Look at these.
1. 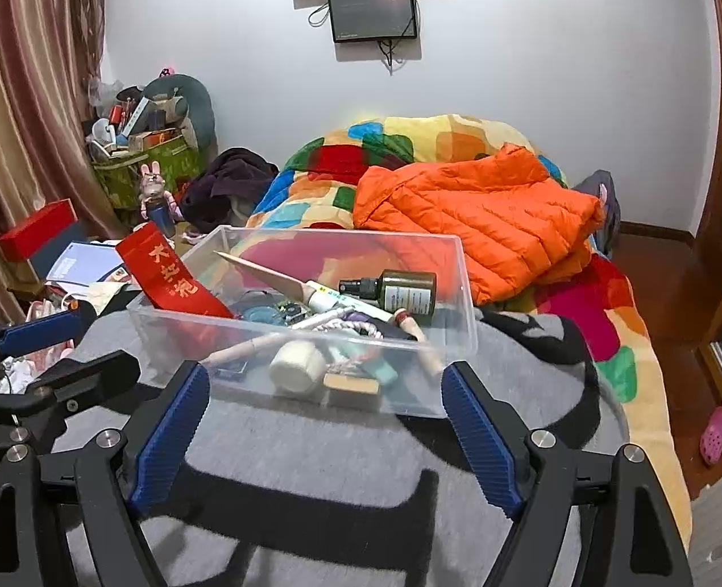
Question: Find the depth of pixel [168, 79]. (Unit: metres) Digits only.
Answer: 1.50

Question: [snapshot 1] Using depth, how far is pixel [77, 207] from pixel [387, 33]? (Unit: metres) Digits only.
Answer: 1.83

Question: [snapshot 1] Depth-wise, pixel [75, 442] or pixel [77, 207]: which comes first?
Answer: pixel [75, 442]

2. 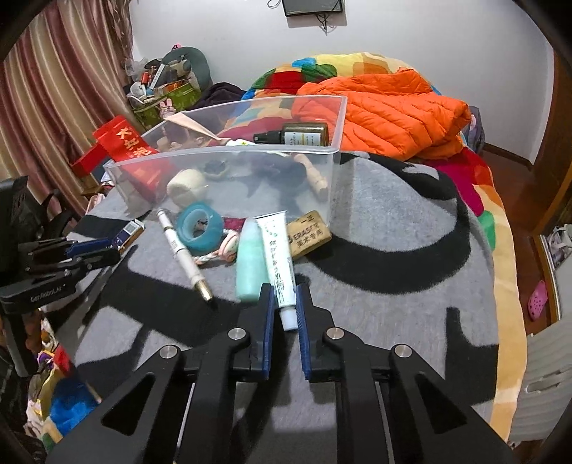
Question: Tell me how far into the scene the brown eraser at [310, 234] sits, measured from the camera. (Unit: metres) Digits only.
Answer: 0.15

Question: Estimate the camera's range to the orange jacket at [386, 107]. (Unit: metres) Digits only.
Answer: 0.38

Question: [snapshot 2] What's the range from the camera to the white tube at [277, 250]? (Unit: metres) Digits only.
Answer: 0.14

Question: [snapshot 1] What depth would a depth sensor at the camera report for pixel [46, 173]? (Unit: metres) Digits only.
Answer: 1.19

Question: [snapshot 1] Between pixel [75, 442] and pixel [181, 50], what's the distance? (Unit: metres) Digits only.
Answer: 2.11

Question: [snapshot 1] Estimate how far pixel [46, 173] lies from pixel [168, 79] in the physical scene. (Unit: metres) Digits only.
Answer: 0.87

